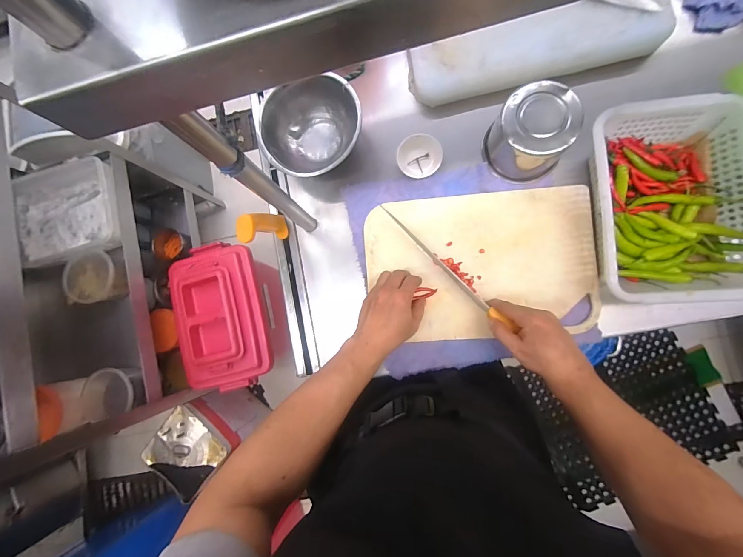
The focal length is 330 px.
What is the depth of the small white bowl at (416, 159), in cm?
54.1
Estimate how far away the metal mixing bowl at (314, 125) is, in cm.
54.4
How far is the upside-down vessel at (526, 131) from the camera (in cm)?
48.2
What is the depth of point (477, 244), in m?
0.510
